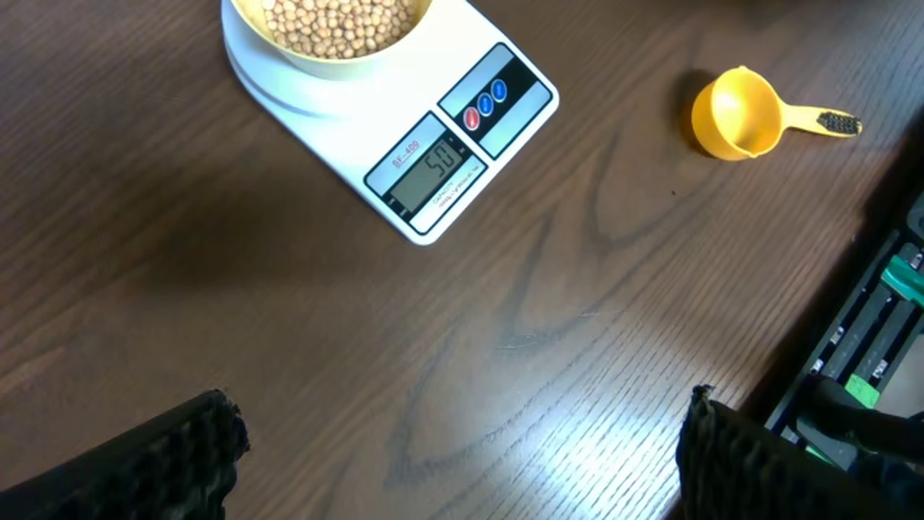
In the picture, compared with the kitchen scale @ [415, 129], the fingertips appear lower.
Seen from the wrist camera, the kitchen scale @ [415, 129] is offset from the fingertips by 3.4 centimetres left.
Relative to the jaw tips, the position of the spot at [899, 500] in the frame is lower.
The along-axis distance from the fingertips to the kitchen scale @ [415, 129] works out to 25.0 centimetres.
